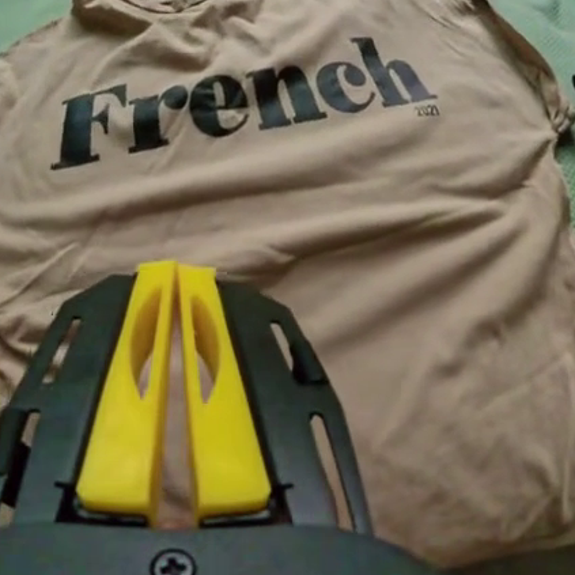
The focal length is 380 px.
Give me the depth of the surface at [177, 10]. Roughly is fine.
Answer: 0.37 m from the camera.
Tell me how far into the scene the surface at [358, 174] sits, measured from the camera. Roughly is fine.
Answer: Approximately 0.34 m.
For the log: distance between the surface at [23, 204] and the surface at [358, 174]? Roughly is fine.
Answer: Just about 0.32 m.
